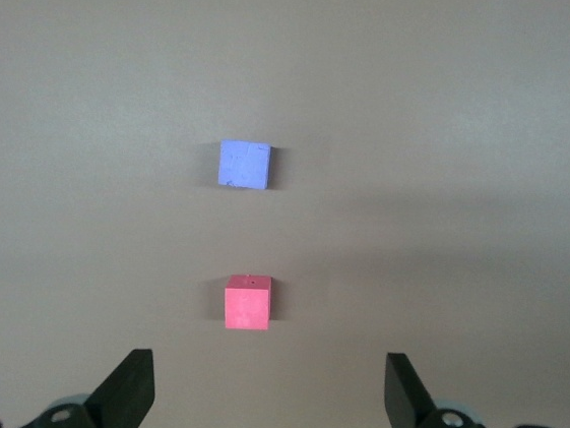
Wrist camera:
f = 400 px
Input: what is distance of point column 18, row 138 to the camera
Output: Roughly 0.57 metres from the viewpoint.
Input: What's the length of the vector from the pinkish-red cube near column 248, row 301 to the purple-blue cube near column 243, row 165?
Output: About 0.18 metres.
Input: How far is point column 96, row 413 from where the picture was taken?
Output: That's 0.11 metres.
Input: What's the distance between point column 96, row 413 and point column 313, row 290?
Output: Roughly 0.50 metres in a straight line.
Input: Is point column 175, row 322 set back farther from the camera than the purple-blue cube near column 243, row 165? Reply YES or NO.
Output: YES
